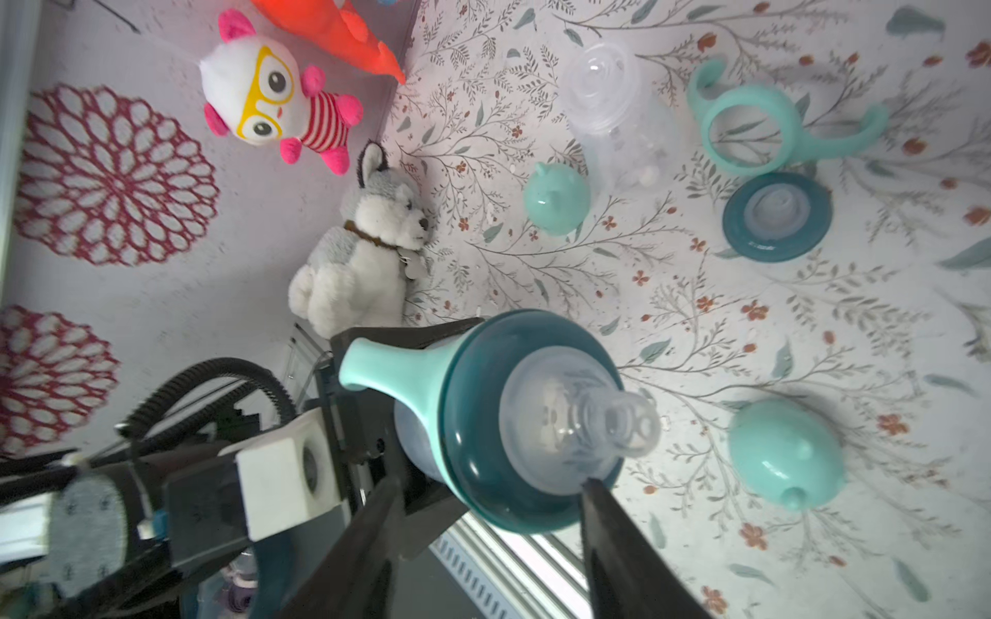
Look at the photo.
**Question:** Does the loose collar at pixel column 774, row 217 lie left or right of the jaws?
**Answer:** right

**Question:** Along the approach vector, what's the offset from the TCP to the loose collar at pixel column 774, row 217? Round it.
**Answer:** 8 inches

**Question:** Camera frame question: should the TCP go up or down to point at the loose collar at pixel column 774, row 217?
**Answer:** up

